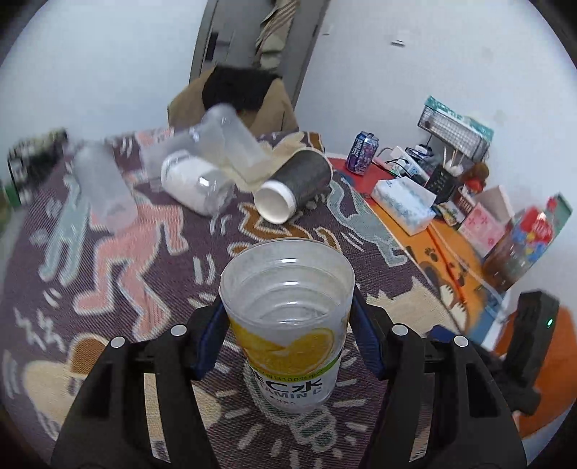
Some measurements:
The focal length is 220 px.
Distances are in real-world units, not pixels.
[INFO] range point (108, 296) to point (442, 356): 290 mm
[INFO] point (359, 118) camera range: 1151 mm
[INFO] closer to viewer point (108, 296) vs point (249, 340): point (249, 340)
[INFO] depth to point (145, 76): 1030 mm
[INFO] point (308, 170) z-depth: 346 mm
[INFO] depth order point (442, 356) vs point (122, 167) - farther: point (122, 167)
